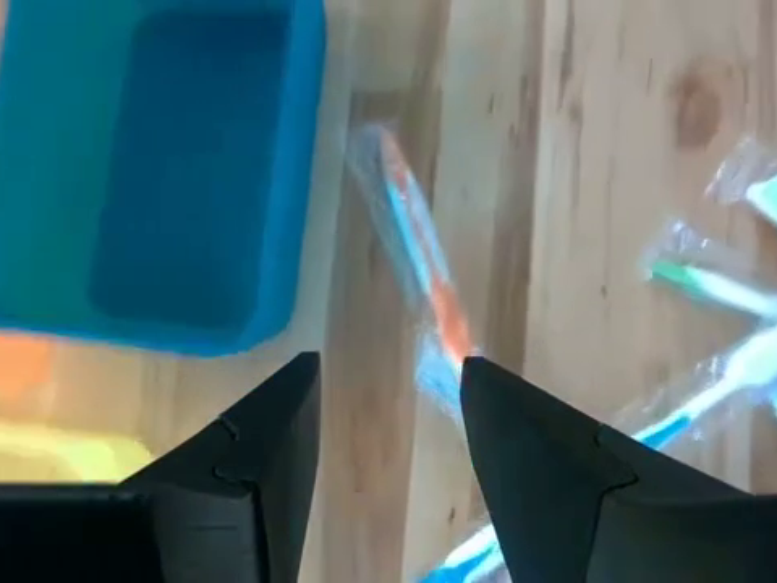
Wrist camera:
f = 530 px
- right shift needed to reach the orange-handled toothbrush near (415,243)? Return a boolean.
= true
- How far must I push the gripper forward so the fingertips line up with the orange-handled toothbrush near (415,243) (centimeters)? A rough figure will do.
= 13
